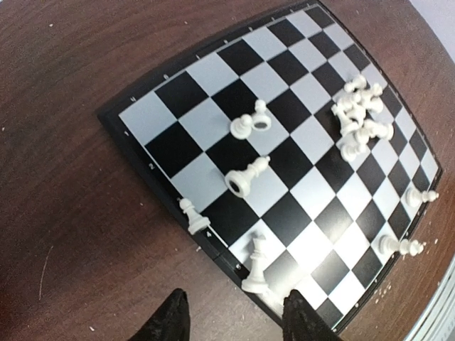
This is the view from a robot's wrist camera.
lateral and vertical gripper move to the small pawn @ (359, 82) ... Right: 12.2 centimeters, up: 8.9 centimeters.
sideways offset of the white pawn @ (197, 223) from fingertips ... Left: 2.5 centimeters.
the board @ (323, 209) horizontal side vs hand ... Right.
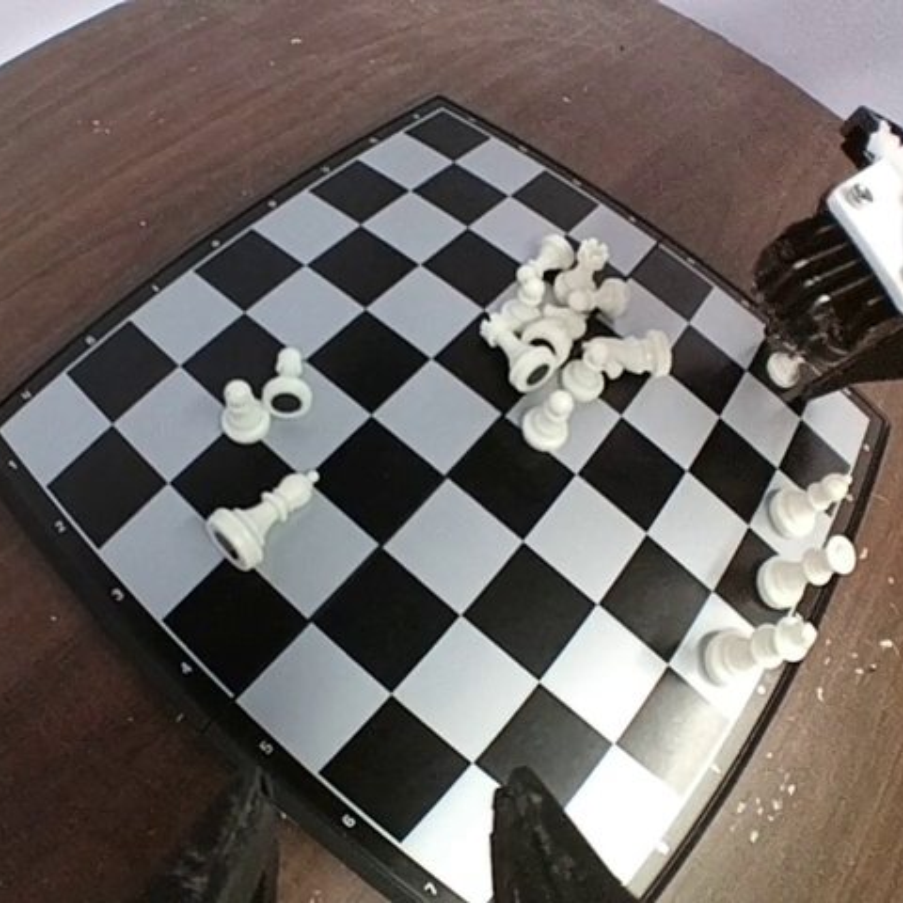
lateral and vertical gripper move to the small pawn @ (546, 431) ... Right: 5.3 centimeters, up: 1.4 centimeters.
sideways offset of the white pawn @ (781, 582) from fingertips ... Right: 13.6 centimeters.
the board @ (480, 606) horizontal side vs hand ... Right.
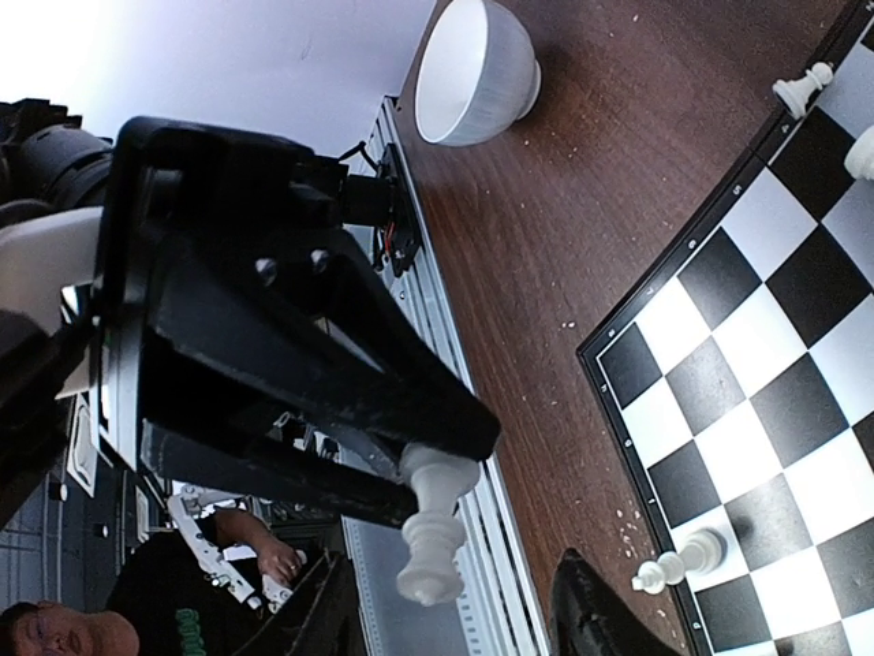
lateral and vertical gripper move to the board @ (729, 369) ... Right: 11.1 centimeters, up: 0.7 centimeters.
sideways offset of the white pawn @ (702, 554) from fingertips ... Right: 10.2 centimeters.
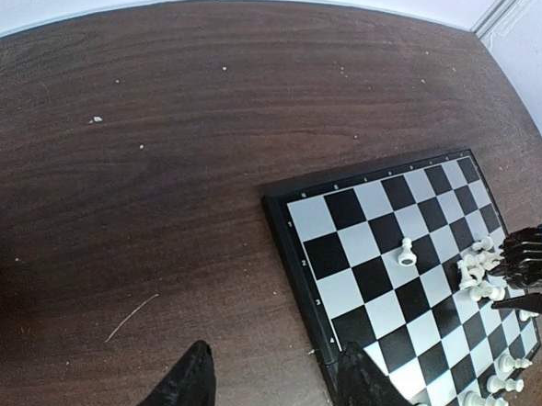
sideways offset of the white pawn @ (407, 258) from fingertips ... Right: 10.9 centimeters.
